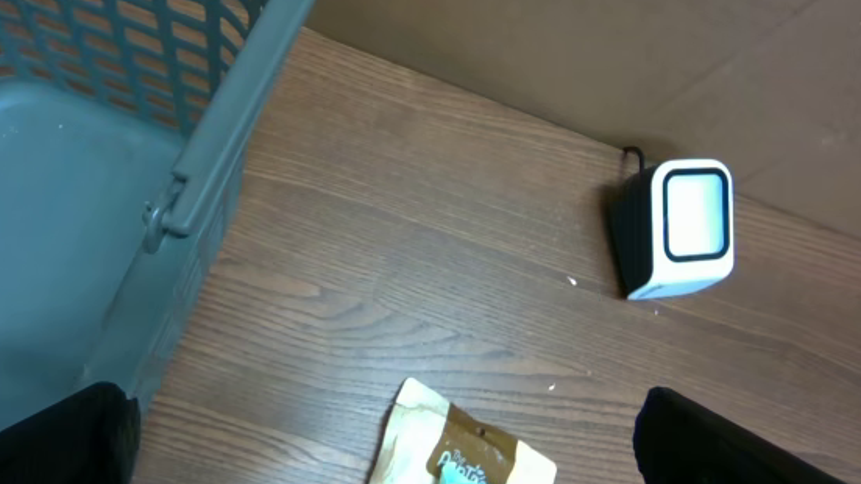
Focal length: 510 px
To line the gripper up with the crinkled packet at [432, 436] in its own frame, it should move 4.7cm right and 26.0cm down.
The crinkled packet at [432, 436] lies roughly 35.0cm from the fingertips.
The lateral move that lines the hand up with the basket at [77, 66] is 22.9cm left.
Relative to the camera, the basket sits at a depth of 38.5cm.
